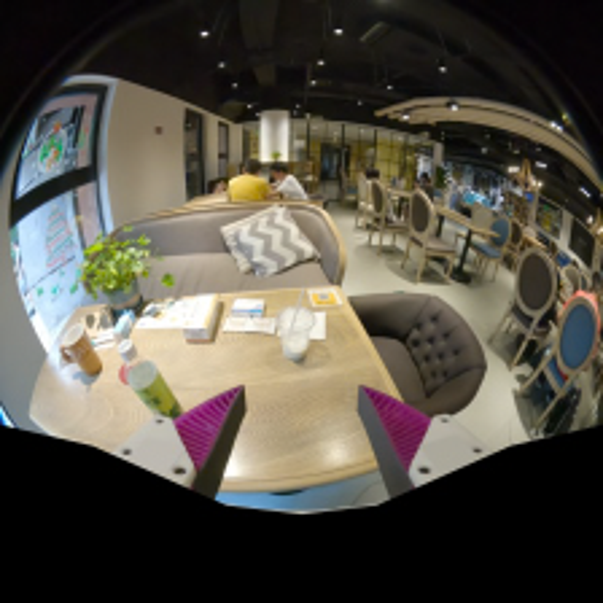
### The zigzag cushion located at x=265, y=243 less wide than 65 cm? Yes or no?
Yes

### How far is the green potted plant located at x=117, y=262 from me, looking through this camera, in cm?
Maybe 55.3 cm.

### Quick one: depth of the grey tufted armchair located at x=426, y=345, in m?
Estimated at 0.850 m.

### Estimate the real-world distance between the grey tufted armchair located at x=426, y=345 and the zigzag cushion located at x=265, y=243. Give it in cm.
roughly 102.4 cm

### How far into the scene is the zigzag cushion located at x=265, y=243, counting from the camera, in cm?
That's 135.2 cm.

